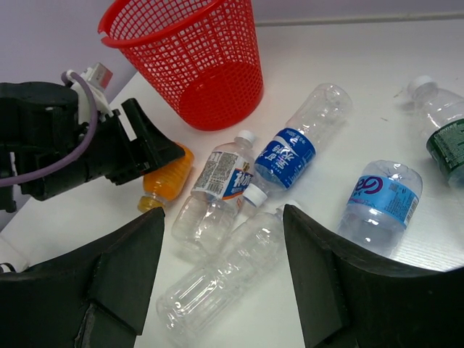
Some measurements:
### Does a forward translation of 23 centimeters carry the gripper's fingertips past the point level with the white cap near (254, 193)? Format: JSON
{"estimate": true}

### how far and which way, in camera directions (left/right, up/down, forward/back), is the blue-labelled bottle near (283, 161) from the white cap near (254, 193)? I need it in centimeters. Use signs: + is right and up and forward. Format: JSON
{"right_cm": 3.8, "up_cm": 4.3, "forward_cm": -0.7}

